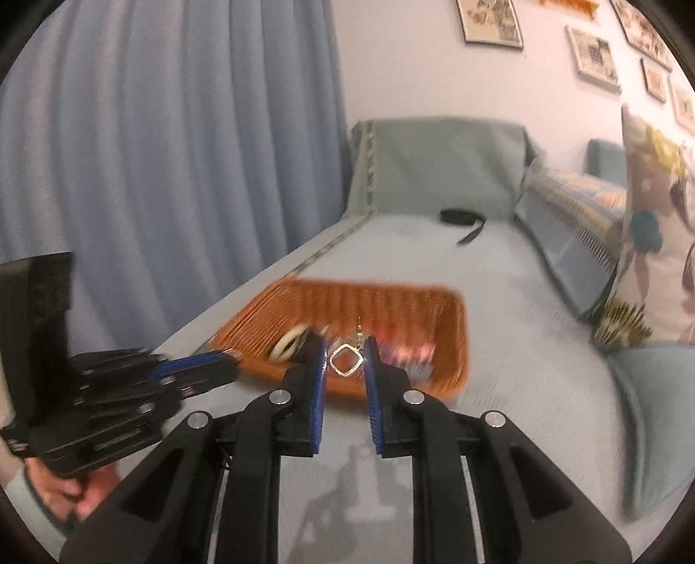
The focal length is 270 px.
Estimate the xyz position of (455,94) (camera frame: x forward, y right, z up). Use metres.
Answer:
(0.952, 0.506, 0.875)

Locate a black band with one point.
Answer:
(460,219)

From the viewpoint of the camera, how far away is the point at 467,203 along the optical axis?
98.6 cm

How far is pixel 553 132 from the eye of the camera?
83.1cm

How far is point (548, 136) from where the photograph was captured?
33.56 inches

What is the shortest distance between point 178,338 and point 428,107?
131.7 centimetres

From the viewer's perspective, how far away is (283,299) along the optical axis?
0.42 metres

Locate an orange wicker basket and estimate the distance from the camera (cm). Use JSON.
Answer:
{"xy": [451, 348], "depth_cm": 26.9}

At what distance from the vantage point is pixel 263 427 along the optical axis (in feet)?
0.21

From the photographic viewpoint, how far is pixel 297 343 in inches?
11.55

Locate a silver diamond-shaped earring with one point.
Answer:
[344,360]

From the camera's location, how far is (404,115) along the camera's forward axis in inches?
42.95

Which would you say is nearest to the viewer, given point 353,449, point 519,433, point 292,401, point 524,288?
point 519,433

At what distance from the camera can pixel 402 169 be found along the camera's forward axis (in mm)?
1067

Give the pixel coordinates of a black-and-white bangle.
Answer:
[288, 342]

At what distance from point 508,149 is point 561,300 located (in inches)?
30.52

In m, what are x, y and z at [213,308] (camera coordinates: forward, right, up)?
(0.528, -0.290, -0.058)

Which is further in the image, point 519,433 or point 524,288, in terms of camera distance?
point 524,288

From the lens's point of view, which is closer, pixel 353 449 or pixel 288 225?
pixel 353 449

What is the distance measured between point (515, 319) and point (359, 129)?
1.10m

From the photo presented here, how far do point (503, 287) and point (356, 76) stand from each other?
1246 mm

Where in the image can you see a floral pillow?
(656, 224)
